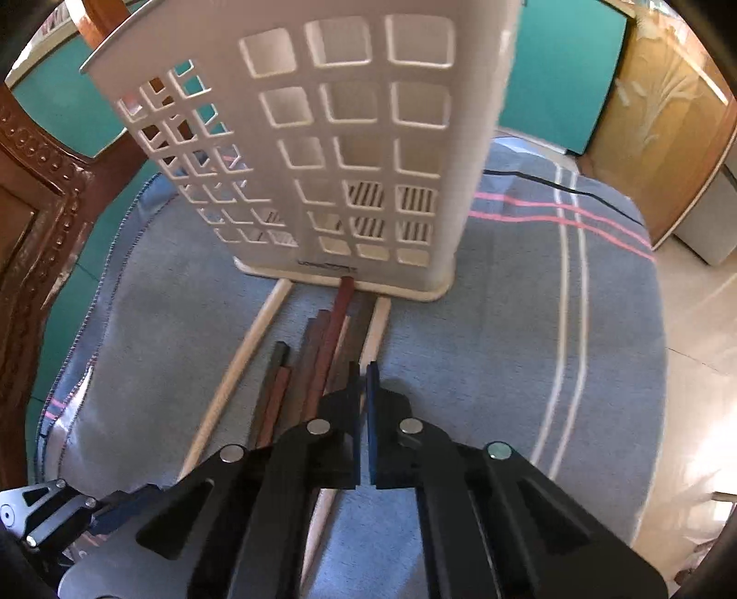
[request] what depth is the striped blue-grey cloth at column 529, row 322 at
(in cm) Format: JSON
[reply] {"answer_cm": 15.1}
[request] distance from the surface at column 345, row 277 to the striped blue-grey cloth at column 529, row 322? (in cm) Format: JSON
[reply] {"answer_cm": 11.6}
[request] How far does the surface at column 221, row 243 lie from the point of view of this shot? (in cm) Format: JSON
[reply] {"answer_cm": 19.5}
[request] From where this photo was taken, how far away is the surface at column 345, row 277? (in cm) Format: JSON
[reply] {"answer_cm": 16.6}
